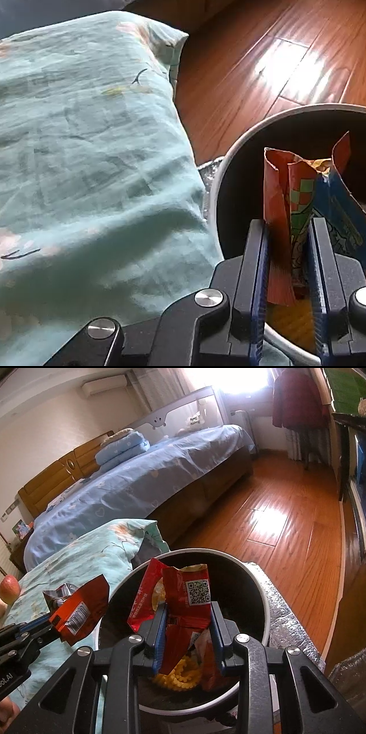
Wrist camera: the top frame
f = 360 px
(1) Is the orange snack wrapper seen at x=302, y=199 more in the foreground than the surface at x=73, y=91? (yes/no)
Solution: yes
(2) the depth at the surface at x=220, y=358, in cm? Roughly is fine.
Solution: about 7 centimeters
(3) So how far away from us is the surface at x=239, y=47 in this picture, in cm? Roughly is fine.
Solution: about 106 centimeters
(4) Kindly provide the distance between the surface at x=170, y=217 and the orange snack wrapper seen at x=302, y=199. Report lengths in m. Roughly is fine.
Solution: about 0.07 meters
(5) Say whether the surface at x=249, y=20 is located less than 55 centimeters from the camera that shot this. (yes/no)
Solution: no
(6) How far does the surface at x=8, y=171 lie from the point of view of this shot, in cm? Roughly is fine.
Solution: about 21 centimeters
